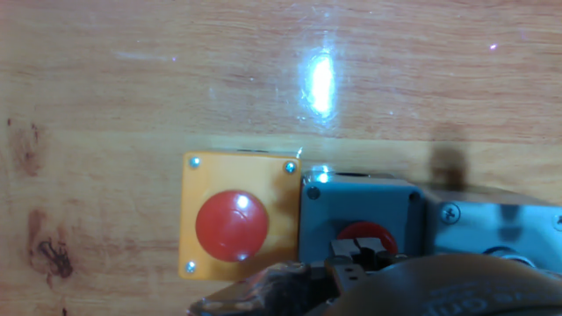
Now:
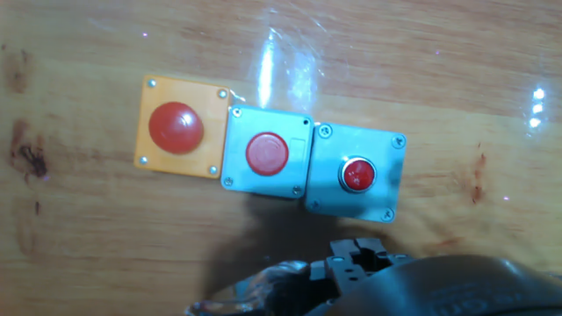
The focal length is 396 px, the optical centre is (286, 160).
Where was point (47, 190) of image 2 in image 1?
[76, 294]
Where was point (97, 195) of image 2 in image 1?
[136, 295]
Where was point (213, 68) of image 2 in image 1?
[269, 122]
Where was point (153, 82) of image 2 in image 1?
[196, 161]
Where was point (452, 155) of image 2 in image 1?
out of view
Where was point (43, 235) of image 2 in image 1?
out of view
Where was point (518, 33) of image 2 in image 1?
out of view
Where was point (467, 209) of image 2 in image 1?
out of view
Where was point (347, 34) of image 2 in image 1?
[444, 59]
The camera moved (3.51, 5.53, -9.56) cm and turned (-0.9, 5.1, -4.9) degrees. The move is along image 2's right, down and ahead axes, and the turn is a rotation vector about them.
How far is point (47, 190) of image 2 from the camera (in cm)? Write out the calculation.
Match in image 1: (76, 294)
Lens distortion: small
Without the rotation = (76, 294) rotated by (0.9, -5.1, 4.9) degrees = (18, 273)
Disparity in y = 273 - 190 = 83 px
Pixels from centre = 273 - 160 = 113 px
Depth = (focal length * move down - pixels from centre * move ahead) / disparity = (396 * 5.53 - 113 * (-9.56)) / 83 = (2189.88 - (-1080.28)) / 83 = 3270.16 / 83 = 39.4 cm
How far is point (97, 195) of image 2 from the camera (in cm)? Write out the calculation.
Match in image 1: (136, 295)
Lens distortion: small
Without the rotation = (136, 295) rotated by (0.9, -5.1, 4.9) degrees = (84, 278)
Disparity in y = 278 - 195 = 83 px
Pixels from centre = 278 - 160 = 118 px
Depth = (focal length * move down - pixels from centre * move ahead) / disparity = (396 * 5.53 - 118 * (-9.56)) / 83 = (2189.88 - (-1128.08)) / 83 = 3317.96 / 83 = 40.0 cm
